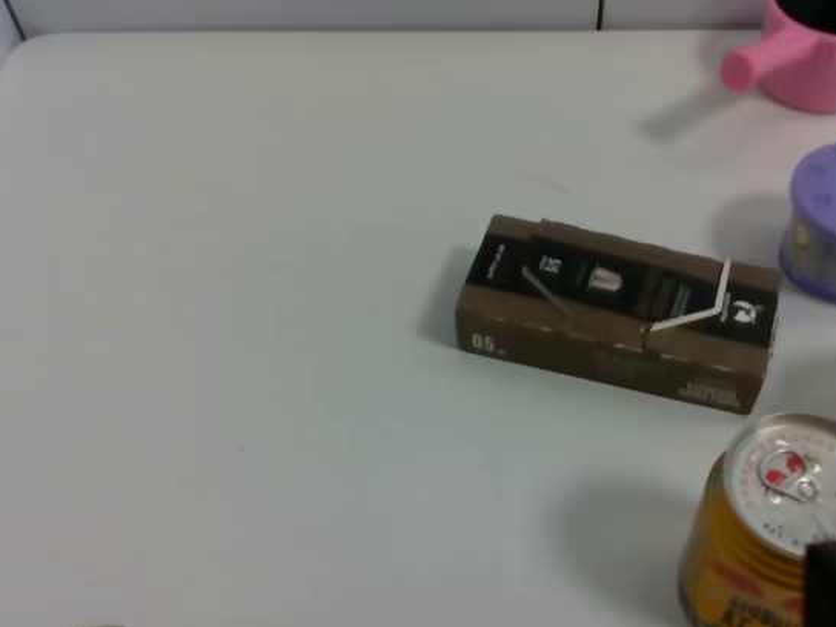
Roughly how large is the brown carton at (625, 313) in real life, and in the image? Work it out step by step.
Real size: about 15.3 cm
Edges: (468, 281), (770, 344)
Size in the image = sqrt((770 - 468)^2 + (344 - 281)^2) = 309 px
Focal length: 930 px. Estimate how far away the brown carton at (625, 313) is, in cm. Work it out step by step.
Depth = focal length * real size / size in the image = 930 * 15.3 / 309 = 46.0 cm
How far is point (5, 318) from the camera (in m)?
0.508
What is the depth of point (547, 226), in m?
0.499
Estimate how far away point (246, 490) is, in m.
0.442
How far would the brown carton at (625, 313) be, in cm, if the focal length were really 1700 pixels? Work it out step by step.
Depth = focal length * real size / size in the image = 1700 * 15.3 / 309 = 84.2 cm
